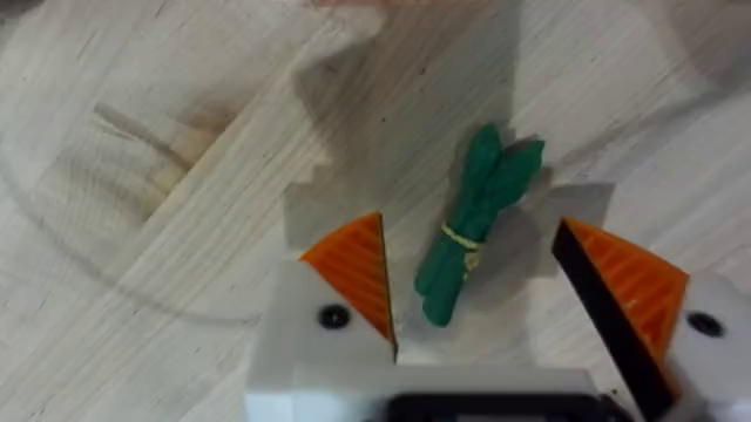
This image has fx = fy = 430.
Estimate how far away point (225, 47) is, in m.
0.178
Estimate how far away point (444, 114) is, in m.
0.198
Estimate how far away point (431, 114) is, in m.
0.197
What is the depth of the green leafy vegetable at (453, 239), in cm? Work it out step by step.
Physical span ≈ 8.7 cm
Endpoints: (421, 296), (509, 146)
Apparent span = √((509 - 421)² + (296 - 146)²) = 174 px
Depth = focal length · physical span / apparent span = 430 · 8.7 / 174 = 21.5 cm
